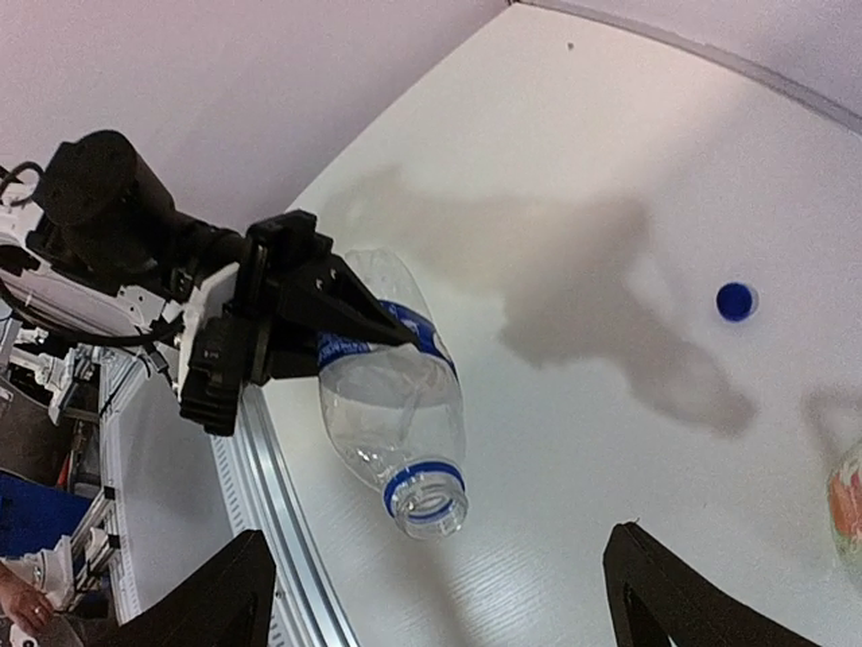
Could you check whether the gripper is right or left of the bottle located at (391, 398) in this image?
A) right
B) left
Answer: A
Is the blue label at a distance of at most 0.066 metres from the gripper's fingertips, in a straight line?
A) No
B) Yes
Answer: A
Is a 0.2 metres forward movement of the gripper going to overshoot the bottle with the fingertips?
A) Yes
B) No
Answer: A
